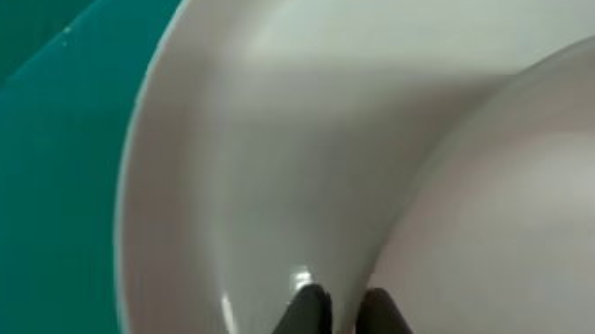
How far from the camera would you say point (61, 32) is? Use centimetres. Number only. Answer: 15.2
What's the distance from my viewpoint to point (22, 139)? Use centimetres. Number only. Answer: 15.0
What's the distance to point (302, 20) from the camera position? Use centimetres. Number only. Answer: 13.3
